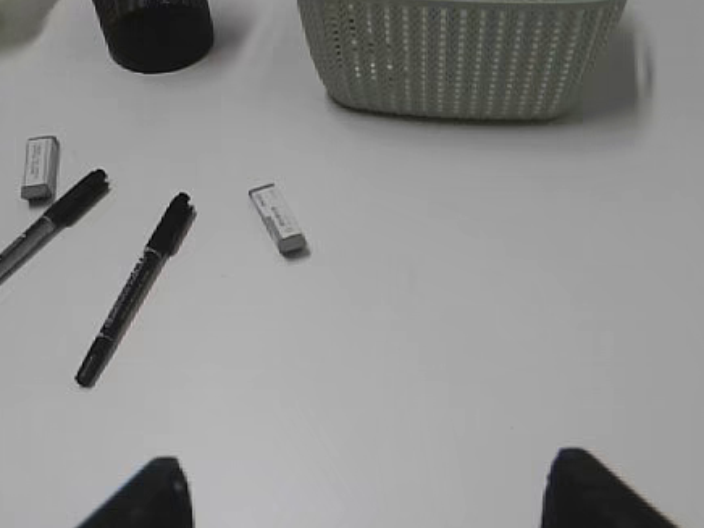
Given that the basket at (410,55) won't move, must the black pen at (65,212) go left or right to reach it?
Answer:
Right.
Which way does the basket at (410,55) have to go in the picture to reach the black pen at (65,212)? Up or down?
Answer:
Down.
Does forward motion of 0.2m put the gripper's fingertips on the near side of the point level with the basket at (410,55)?
Answer:
Yes.
